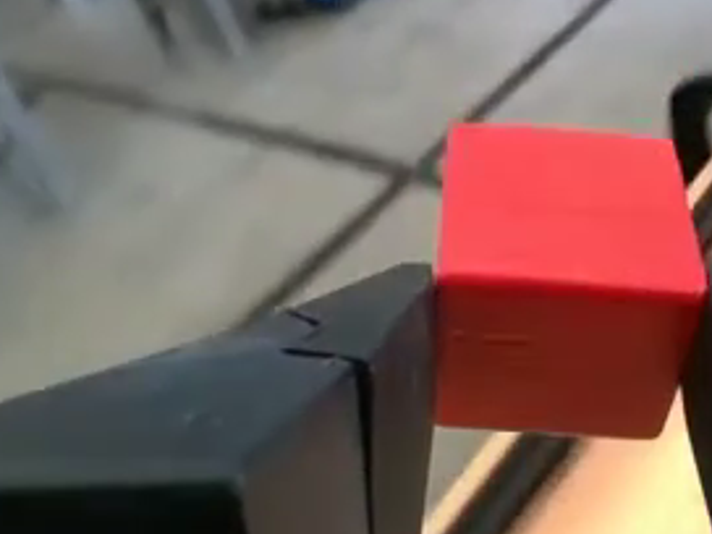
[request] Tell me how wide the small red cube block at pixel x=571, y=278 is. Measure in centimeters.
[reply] approx. 3.1 cm
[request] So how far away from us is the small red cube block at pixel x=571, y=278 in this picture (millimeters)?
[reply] approx. 97 mm
